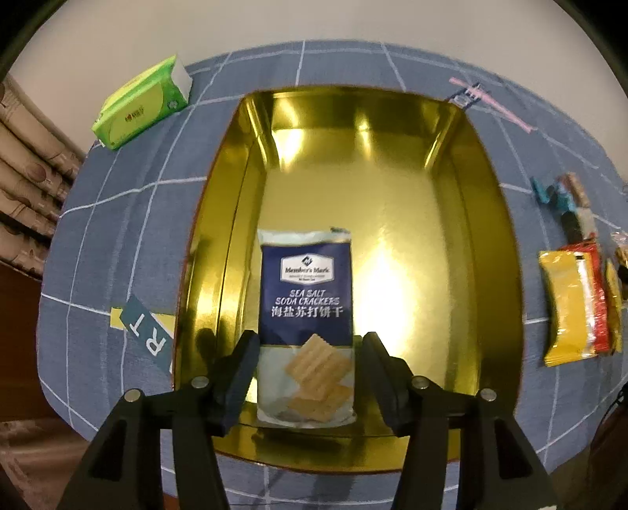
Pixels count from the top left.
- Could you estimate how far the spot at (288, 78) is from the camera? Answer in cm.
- 21.9 centimetres
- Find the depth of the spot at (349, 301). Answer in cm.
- 13.0 centimetres
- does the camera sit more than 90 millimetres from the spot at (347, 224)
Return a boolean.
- true
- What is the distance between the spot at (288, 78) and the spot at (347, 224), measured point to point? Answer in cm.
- 21.2 centimetres
